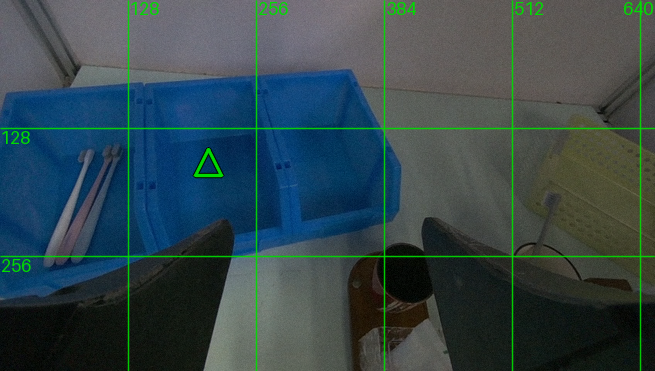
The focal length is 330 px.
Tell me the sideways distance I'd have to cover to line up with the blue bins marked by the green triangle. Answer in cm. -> left by 18.9 centimetres
